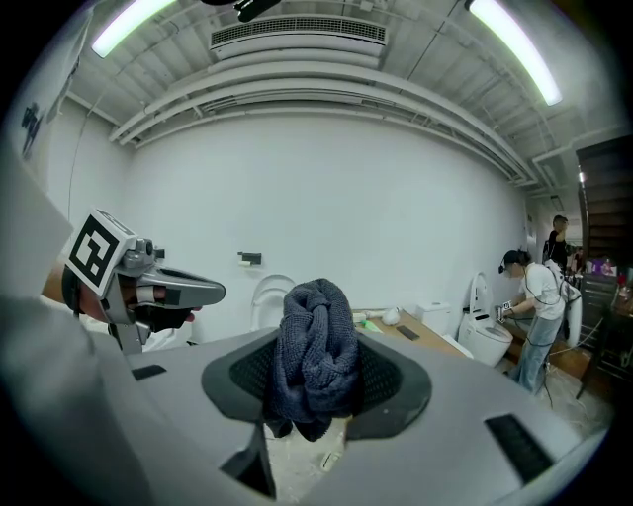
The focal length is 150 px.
**Question:** Check whether the distance from the camera to the cloth @ x=315, y=336 is below 4 inches. (Y/N)
**Answer:** Y

**Question:** Check whether the distance from the camera to the spot at pixel x=433, y=234 is below 110 inches. (Y/N)
**Answer:** Y

**Question:** Check whether the distance from the camera to the spot at pixel x=210, y=174 is below 70 inches. (Y/N)
**Answer:** Y

**Question:** Check whether the distance from the camera to the spot at pixel x=290, y=127 is below 80 inches. (Y/N)
**Answer:** Y

**Question:** Check whether the distance from the camera to the spot at pixel x=336, y=303 is below 1.7 inches. (Y/N)
**Answer:** N

**Question:** Check whether the distance from the camera to the spot at pixel x=420, y=183 is below 30 inches. (Y/N)
**Answer:** N

